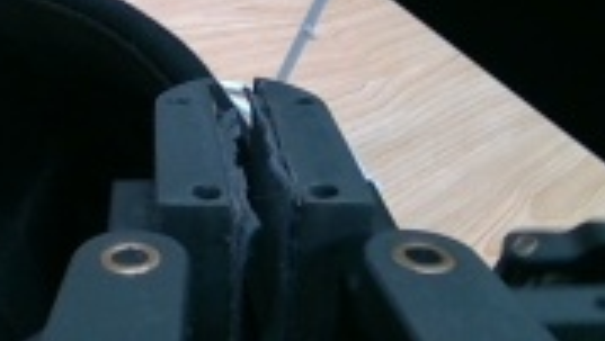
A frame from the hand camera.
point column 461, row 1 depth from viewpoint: 1247 mm
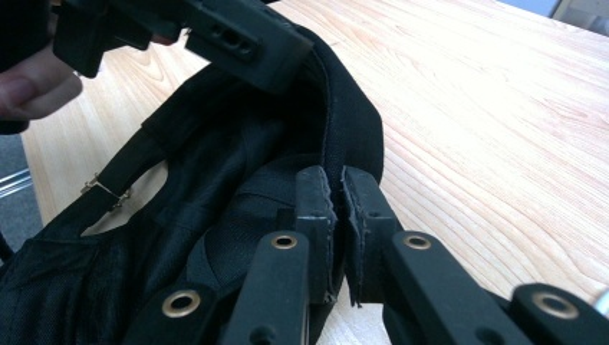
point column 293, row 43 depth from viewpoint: 88 mm
